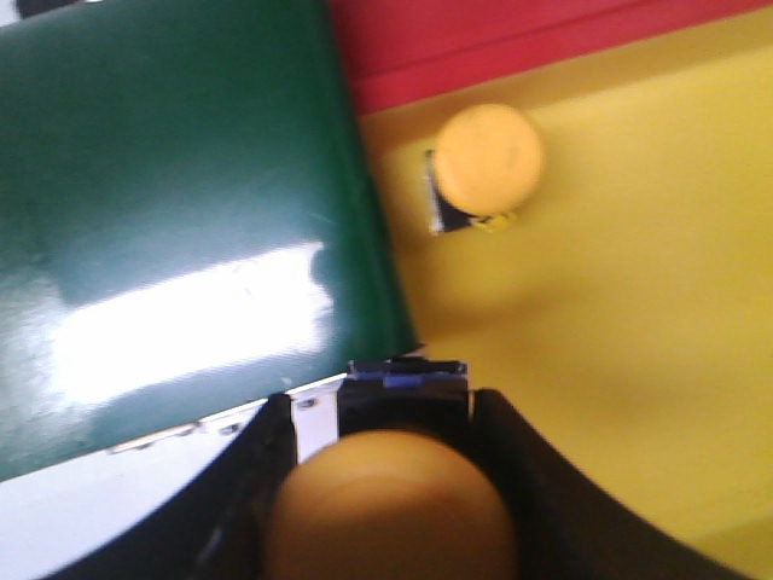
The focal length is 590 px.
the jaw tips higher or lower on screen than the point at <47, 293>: lower
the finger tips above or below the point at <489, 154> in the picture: below
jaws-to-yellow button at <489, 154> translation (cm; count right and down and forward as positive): +3.3, -3.9, +10.6
